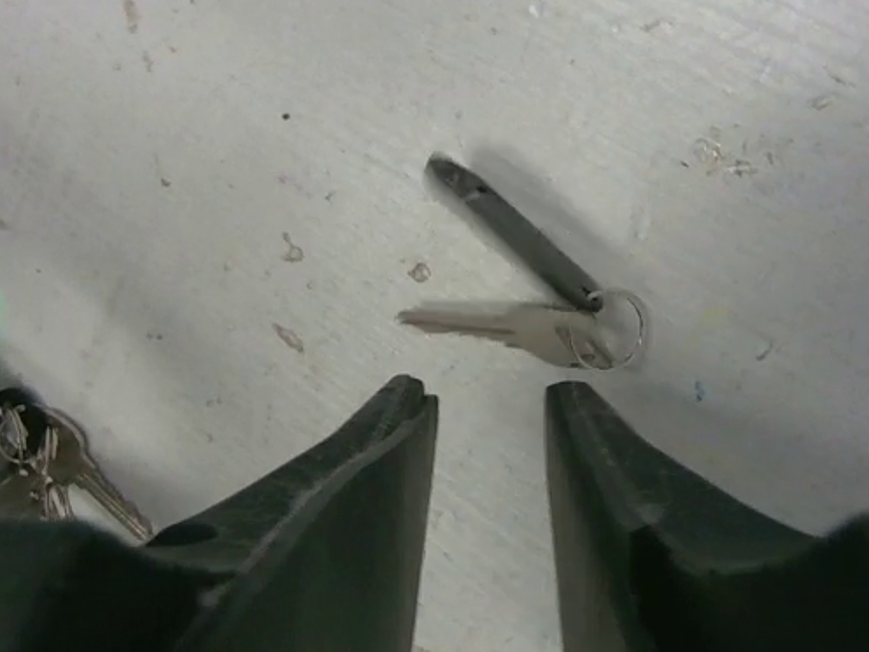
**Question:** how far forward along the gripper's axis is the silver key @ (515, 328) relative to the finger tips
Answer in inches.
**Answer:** approx. 1.1in

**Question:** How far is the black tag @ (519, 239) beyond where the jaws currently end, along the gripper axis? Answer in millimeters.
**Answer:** approx. 40mm

